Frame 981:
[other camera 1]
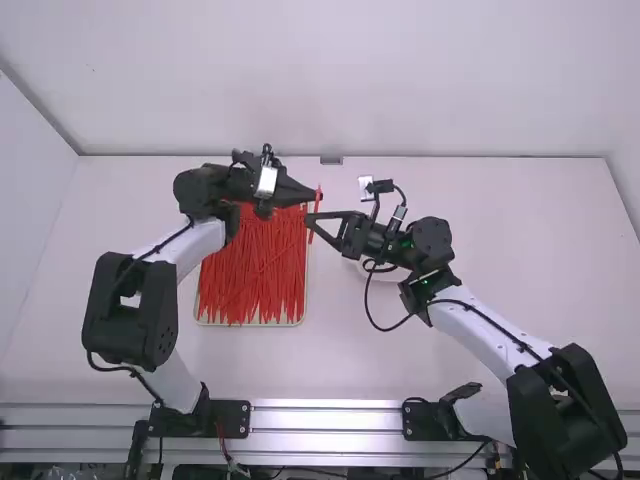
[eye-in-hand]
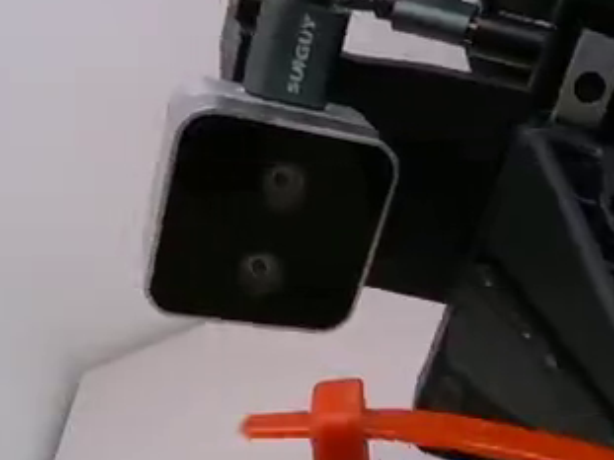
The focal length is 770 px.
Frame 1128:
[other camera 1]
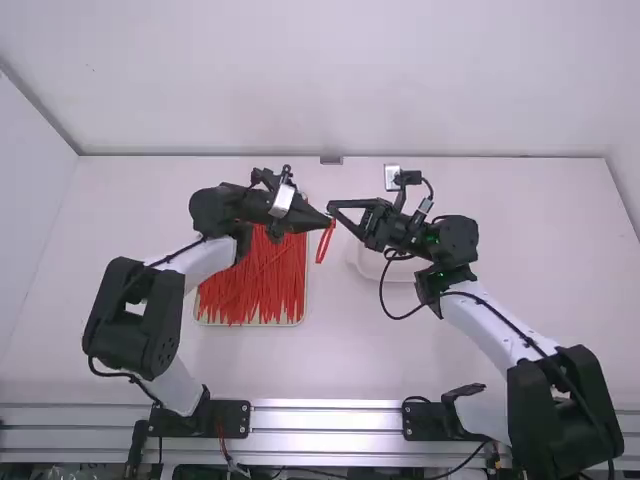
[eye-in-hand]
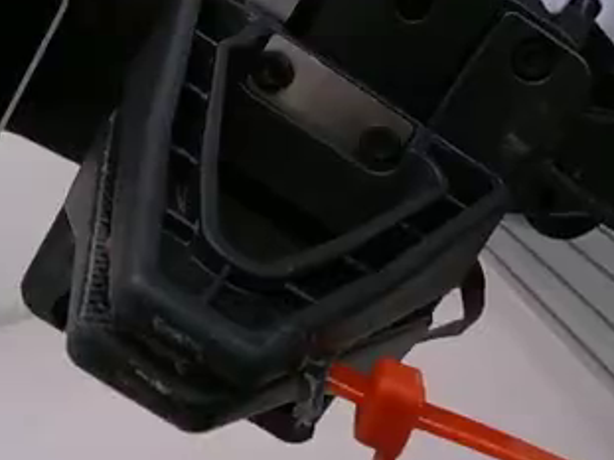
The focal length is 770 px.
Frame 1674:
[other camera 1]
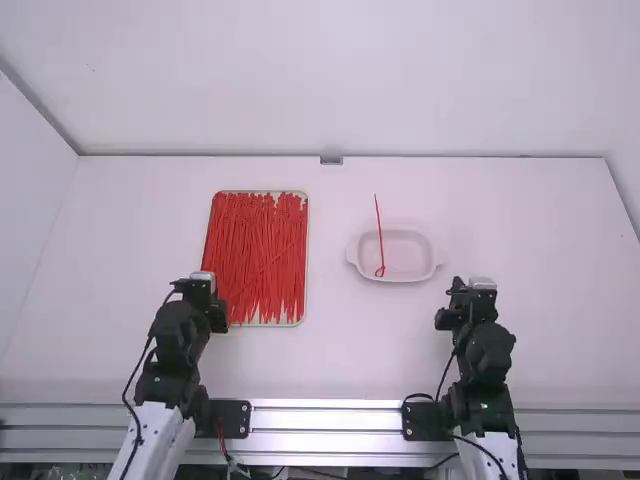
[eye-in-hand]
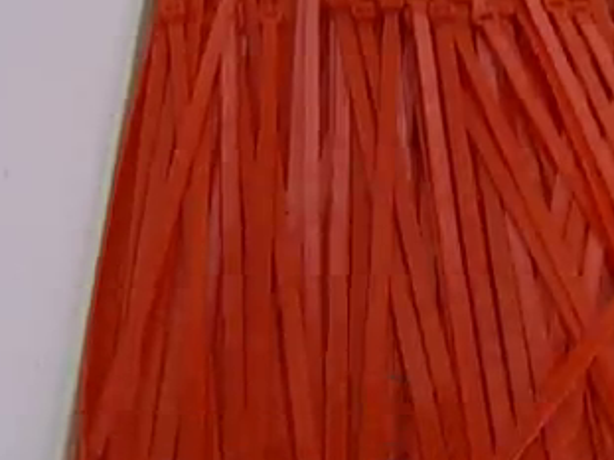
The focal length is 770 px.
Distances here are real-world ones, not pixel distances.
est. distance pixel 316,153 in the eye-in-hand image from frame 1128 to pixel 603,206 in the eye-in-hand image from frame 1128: 14.5 centimeters.
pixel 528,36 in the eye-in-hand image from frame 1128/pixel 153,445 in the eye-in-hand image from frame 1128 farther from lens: Pixel 153,445 in the eye-in-hand image from frame 1128.
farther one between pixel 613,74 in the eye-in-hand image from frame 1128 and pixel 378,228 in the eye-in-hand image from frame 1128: Pixel 613,74 in the eye-in-hand image from frame 1128.
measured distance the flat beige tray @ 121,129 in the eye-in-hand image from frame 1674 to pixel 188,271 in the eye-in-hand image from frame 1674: 6.9 centimeters.
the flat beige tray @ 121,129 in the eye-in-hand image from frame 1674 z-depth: 27.3 centimeters.
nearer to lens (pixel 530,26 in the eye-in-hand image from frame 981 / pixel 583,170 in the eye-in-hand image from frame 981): Pixel 583,170 in the eye-in-hand image from frame 981.
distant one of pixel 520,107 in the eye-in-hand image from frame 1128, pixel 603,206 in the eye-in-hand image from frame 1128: Pixel 603,206 in the eye-in-hand image from frame 1128.
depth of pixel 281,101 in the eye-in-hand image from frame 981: 14.4 centimeters.
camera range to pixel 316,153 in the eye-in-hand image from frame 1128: 13.0 centimeters.
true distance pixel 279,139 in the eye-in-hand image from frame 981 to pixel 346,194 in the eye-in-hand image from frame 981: 1.7 centimeters.
